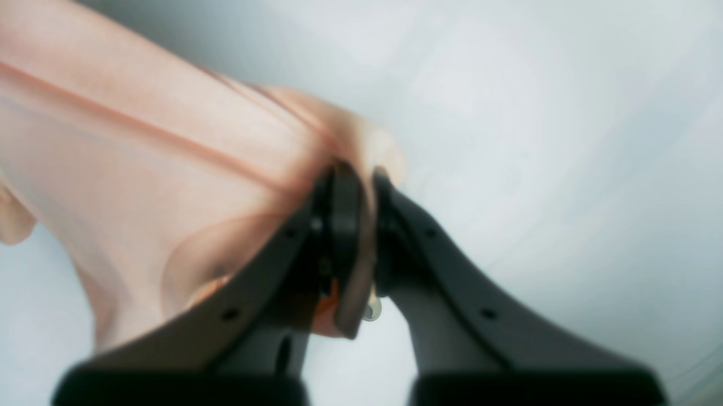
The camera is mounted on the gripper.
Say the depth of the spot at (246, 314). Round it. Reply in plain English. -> 6 cm.
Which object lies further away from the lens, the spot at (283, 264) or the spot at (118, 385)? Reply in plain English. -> The spot at (283, 264), by depth.
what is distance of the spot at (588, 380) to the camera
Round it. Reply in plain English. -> The spot at (588, 380) sits about 4 cm away.
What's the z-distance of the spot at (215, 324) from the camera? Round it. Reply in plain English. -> The depth is 5 cm.
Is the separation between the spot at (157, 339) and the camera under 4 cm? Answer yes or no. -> no
